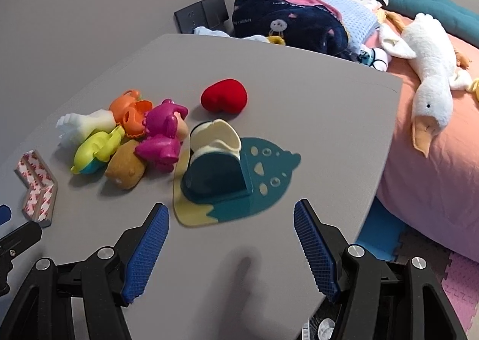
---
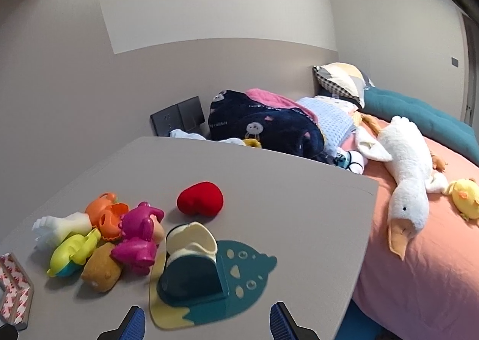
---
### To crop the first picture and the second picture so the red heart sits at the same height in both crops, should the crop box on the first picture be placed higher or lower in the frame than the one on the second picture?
Higher.

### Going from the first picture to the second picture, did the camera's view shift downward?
No.

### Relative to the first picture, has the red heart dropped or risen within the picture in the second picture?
Dropped.

